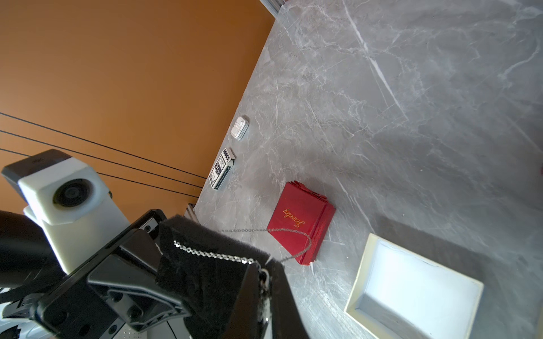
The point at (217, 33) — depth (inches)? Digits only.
23.3
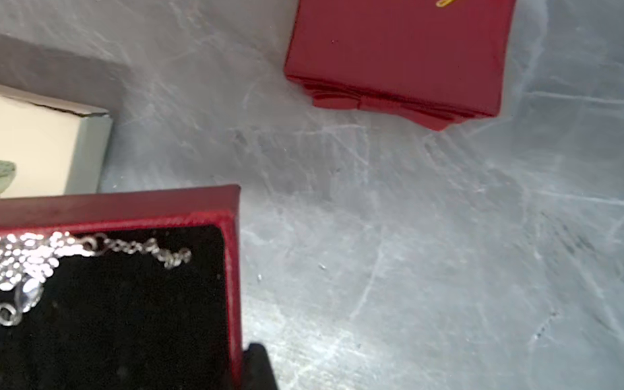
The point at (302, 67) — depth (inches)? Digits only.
7.3
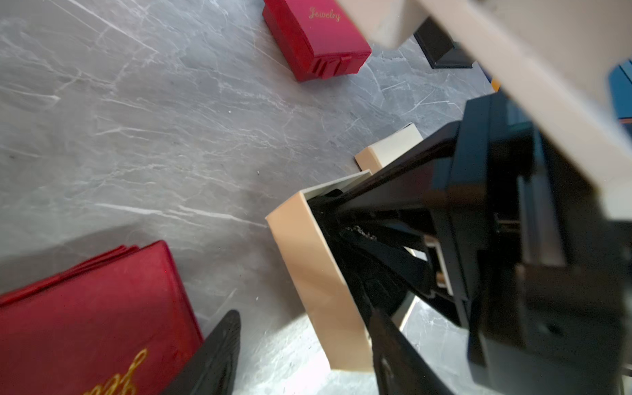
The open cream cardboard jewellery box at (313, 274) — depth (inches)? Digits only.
4.8
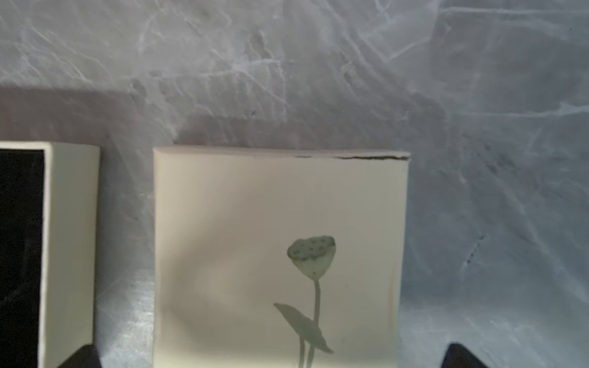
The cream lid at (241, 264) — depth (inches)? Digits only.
4.7
